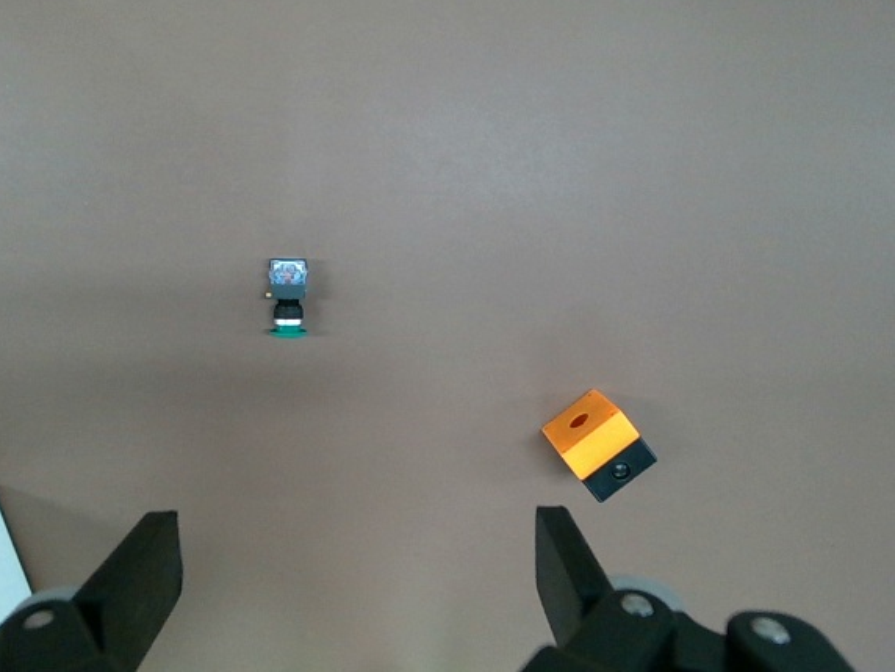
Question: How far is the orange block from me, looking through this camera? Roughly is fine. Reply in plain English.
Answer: I'd say 58 cm.

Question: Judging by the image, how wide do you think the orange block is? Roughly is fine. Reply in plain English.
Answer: It measures about 7 cm.

